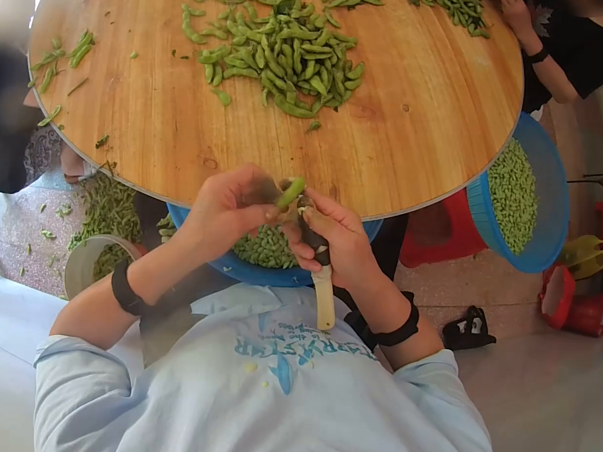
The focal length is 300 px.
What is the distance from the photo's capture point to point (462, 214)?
741mm

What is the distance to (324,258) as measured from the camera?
33.4 cm

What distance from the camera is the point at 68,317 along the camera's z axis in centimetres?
25.8

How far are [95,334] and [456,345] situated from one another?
1317mm

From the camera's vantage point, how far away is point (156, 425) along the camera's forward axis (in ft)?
0.547

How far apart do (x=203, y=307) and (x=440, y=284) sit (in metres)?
1.073

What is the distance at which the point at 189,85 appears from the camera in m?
0.364

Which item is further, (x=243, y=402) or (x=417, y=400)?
(x=417, y=400)

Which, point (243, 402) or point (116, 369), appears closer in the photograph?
point (243, 402)

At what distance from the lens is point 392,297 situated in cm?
34.6

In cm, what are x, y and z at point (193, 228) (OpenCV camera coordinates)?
(-10.4, 0.3, 27.4)

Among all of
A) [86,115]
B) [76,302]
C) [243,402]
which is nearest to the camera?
[243,402]

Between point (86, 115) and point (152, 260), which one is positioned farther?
point (86, 115)

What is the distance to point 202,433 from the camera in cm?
16.9

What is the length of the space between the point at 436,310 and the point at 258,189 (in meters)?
1.157

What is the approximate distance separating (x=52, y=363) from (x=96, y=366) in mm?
56

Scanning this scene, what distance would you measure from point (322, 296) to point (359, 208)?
0.124 metres

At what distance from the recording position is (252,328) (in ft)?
1.054

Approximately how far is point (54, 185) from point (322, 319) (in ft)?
4.248

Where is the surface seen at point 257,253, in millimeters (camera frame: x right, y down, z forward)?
(-83, 52, 570)

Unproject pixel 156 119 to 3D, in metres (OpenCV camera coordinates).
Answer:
(-0.194, -0.147, 0.355)

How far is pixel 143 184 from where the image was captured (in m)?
0.349

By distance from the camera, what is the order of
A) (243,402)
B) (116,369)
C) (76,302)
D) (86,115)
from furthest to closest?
1. (86,115)
2. (76,302)
3. (116,369)
4. (243,402)
